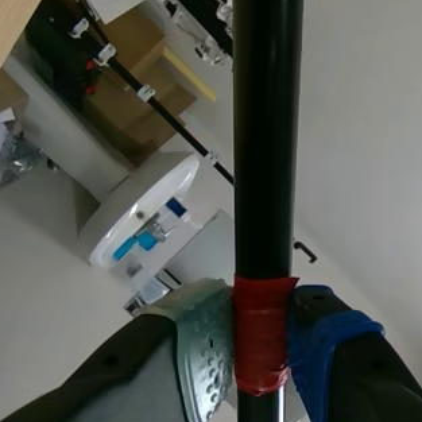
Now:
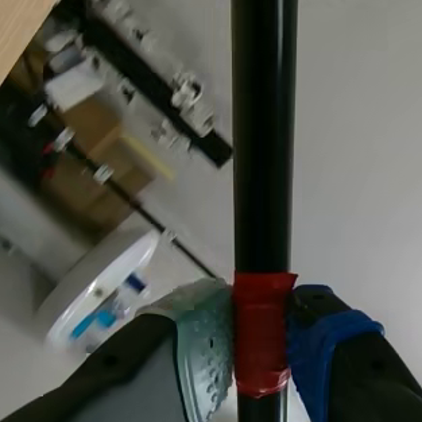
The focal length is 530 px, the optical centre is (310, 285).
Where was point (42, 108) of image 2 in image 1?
[84, 21]
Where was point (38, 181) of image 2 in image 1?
[80, 99]
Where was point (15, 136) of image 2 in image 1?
[57, 52]
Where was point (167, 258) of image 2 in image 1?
[208, 182]
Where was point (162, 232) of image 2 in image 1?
[204, 156]
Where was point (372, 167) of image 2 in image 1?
out of view
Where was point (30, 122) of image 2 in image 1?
[72, 34]
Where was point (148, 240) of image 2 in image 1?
[190, 164]
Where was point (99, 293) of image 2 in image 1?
[140, 215]
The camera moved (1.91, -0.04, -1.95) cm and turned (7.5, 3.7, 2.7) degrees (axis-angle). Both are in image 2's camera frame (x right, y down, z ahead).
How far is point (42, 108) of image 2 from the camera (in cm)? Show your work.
Match in image 1: (84, 21)
Lens distortion: too large to triangulate
Estimated depth ≈ 150.2 cm
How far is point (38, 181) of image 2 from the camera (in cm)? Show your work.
Match in image 1: (80, 99)
Lens distortion: small
With the camera's turn undone = (80, 99) rotated by (-7.5, -3.7, -2.7) degrees = (40, 181)
Shift in x = 40 - 38 = 2 px, too small to triangulate
Estimated depth ≈ 197.9 cm
